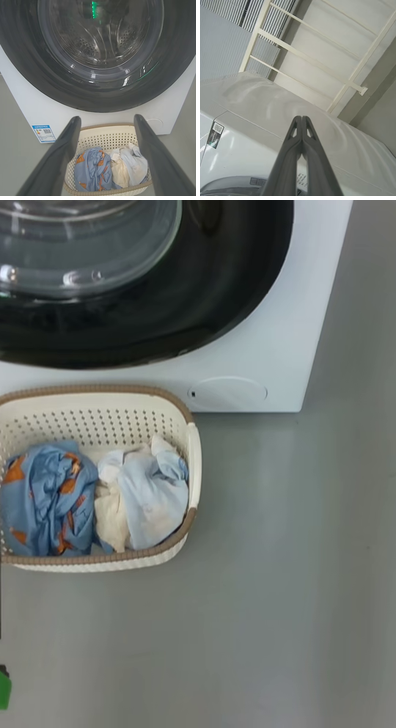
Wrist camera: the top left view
1. Could you figure out which of the basket at (x=111, y=127) and the door at (x=100, y=89) is farther away?
The basket lies farther out.
2. What's the z-distance of the spot at (x=189, y=14) from the camera?
It's roughly 26 cm from the lens.
3. Tell me the distance from the camera to the spot at (x=153, y=12).
Its depth is about 30 cm.
4. Which one is closer up, the spot at (x=158, y=45) or the spot at (x=153, y=168)?
Closer: the spot at (x=153, y=168)
5. Can you measure the door at (x=100, y=89) to the basket at (x=111, y=127)?
The distance is about 18 cm.
6. How much distance separates the camera from the spot at (x=92, y=141)?
About 53 cm from the camera.
7. If I'm looking through this camera, how far away is the spot at (x=177, y=75)?
Looks like 34 cm.
8. In this picture, how far from the camera is the spot at (x=103, y=123)?
The depth is 52 cm.
